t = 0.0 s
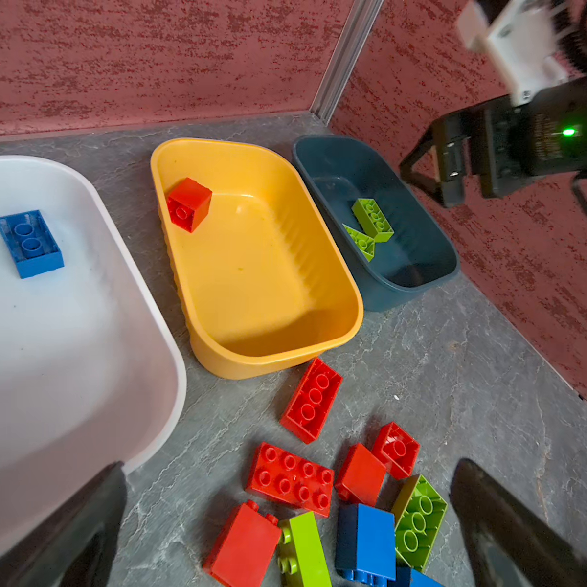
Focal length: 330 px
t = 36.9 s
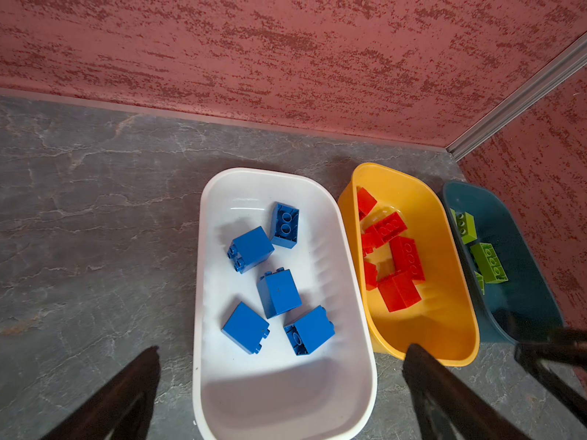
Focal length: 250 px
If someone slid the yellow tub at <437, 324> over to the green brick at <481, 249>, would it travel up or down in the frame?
up
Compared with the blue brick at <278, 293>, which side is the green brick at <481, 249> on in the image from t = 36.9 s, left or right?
right
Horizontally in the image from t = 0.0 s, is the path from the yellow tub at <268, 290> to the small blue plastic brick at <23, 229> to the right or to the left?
left
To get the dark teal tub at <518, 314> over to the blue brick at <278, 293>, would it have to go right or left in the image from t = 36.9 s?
left
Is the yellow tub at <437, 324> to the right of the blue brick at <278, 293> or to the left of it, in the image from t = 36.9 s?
right
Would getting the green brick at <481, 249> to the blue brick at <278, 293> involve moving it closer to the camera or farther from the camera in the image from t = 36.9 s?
closer
